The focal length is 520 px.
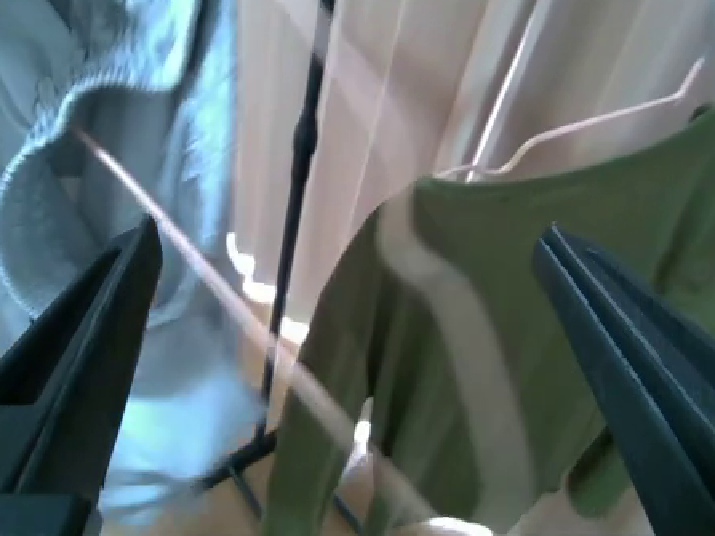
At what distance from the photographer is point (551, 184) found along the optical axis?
0.37 m

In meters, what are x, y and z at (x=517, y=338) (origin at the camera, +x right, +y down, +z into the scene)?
(0.141, 0.063, 0.474)

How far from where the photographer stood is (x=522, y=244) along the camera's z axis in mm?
397

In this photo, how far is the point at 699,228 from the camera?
45.8 centimetres

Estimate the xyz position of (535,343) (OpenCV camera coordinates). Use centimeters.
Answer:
(16.1, 6.9, 48.6)

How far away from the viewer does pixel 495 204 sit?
366 millimetres

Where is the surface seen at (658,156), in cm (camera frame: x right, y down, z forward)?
(21.8, -8.2, 39.3)

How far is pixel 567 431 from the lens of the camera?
60.5 cm

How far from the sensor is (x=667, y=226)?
44.6cm

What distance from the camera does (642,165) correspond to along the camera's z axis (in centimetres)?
39.2

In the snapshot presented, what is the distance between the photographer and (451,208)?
359 millimetres

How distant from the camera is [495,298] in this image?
429mm
